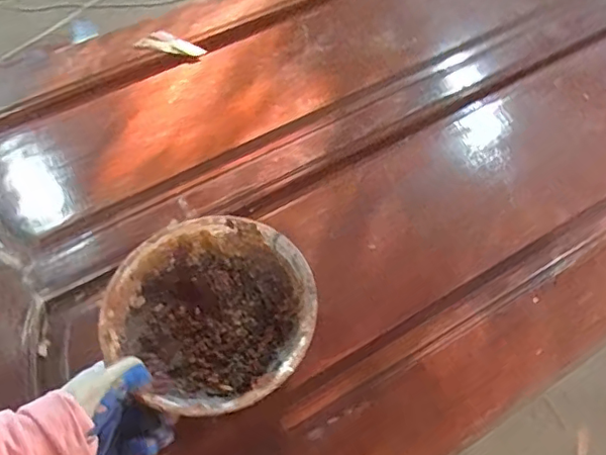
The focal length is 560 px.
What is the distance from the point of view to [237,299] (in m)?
0.633

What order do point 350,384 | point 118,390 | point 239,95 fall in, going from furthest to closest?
point 239,95
point 350,384
point 118,390

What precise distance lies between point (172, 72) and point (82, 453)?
2.015 ft

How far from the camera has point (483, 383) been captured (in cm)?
57.1

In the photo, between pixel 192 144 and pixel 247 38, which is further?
pixel 247 38

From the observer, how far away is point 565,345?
1.934ft

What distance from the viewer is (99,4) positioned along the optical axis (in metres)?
2.439

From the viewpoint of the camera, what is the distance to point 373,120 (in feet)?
2.630

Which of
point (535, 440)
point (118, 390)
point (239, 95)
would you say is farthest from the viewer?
point (535, 440)

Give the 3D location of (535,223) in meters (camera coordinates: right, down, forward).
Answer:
(0.290, -0.004, 0.688)

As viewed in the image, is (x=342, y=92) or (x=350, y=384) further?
(x=342, y=92)

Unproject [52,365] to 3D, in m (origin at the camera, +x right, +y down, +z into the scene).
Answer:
(-0.284, 0.156, 0.651)

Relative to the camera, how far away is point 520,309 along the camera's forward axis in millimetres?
619

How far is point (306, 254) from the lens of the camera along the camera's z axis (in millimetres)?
682

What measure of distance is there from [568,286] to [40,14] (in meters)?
2.516

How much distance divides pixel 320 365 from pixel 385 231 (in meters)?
0.189

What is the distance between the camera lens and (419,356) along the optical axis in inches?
23.45

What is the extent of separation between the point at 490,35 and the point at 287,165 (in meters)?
0.415

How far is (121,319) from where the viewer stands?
0.604 metres

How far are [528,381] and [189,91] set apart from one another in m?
0.626

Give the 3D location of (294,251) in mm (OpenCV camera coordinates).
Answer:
(-9, 25, 601)

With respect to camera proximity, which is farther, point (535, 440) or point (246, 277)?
point (535, 440)

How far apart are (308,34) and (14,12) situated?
207.4 centimetres
